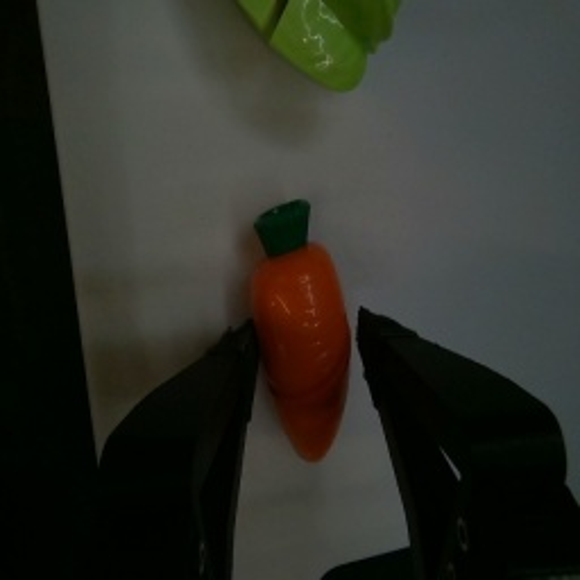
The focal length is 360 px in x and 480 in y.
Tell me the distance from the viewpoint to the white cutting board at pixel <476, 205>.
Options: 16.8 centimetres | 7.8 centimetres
16.8 centimetres
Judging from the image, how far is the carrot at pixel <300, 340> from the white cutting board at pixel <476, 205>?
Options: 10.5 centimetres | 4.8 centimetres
10.5 centimetres
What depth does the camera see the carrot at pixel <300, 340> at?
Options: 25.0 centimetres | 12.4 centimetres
12.4 centimetres
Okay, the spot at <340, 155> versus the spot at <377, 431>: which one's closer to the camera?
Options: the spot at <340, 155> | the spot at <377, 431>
the spot at <340, 155>
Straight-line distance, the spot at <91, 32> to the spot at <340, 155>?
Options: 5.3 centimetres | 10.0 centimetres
10.0 centimetres
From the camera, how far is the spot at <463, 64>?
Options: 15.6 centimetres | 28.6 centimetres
15.6 centimetres
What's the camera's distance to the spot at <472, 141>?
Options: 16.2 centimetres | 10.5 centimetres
16.2 centimetres
